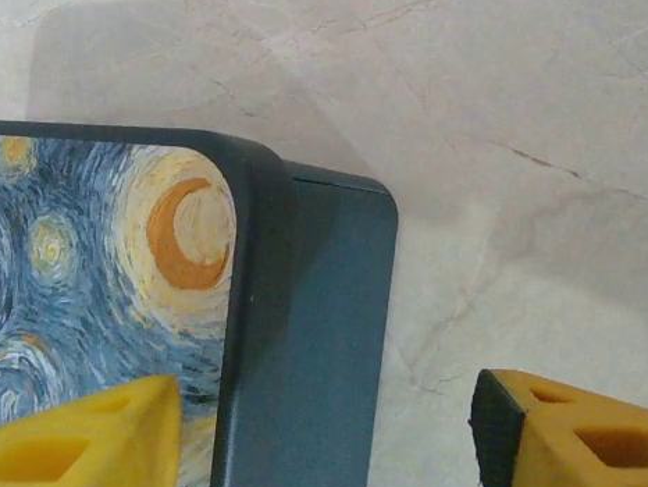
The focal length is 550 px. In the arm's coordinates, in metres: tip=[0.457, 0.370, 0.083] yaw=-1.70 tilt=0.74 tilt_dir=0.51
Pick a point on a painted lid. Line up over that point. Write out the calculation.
Painted lid: pixel (22, 265)
Going straight down, the gripper lands at: (440, 348)
Offset right in the image ≈ -0.066 m
Offset up in the image ≈ 0.024 m
Image right, in the arm's axes = (cos(yaw), sin(yaw)) = (cos(-1.70), sin(-1.70)) = (-0.129, -0.992)
Image up, in the arm's axes = (-sin(yaw), cos(yaw)) = (0.992, -0.129)
Move = offset right × image right + offset up × image up = -0.066 × (-0.129, -0.992) + 0.024 × (0.992, -0.129) = (0.032, 0.062) m
New position = tip + move = (0.457, 0.370) + (0.032, 0.062) = (0.489, 0.432) m
Length of the move = √(0.032² + 0.062²) = 0.070 m
Lined up before moving (within 0.02 m)? 0.070 ≥ 0.02, so no
